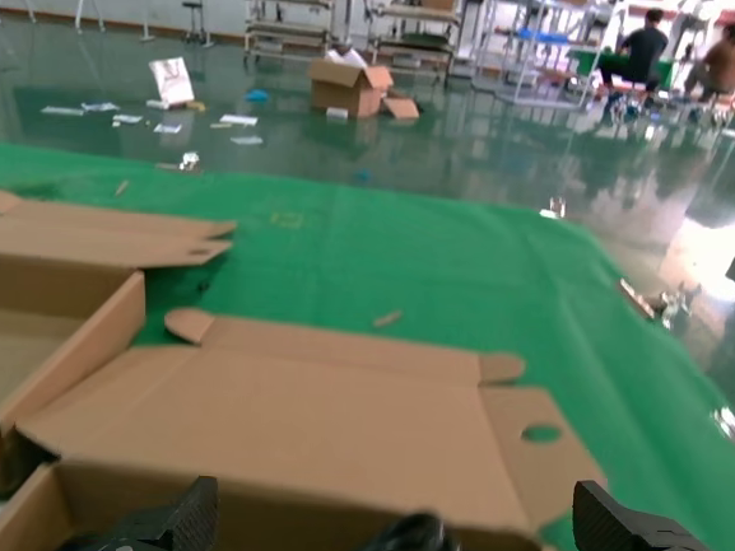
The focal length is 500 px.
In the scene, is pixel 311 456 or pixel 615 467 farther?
pixel 615 467

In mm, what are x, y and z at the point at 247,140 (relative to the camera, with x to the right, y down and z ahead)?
(-835, -941, 3476)

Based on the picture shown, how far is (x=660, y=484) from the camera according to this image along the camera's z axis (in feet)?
1.136

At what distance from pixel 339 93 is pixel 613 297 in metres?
4.006

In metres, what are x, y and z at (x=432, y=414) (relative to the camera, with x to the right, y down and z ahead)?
(0.045, 0.096, 0.345)

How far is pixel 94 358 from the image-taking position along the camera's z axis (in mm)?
344

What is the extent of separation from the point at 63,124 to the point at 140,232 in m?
3.339

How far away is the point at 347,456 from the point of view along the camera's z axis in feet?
0.931

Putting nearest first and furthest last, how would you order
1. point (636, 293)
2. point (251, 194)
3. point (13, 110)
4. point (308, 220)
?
point (636, 293)
point (308, 220)
point (251, 194)
point (13, 110)

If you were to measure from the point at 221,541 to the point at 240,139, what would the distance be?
3471mm

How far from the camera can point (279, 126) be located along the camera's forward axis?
12.778ft

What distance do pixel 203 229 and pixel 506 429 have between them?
424mm

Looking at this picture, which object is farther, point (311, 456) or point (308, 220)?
point (308, 220)

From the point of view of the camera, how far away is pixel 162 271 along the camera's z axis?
0.512 meters

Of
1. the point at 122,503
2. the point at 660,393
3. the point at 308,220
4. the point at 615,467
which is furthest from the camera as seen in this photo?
the point at 308,220

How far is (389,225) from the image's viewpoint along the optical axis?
681 mm

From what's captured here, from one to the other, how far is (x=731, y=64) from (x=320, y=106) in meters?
4.812

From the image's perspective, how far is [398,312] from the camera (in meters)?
0.497

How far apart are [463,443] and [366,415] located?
0.066m

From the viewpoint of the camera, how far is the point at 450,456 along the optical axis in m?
0.296

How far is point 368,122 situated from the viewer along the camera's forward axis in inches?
173.57

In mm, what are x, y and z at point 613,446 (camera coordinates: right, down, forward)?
(185, 128, 372)

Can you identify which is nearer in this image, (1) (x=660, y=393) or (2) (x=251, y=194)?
(1) (x=660, y=393)
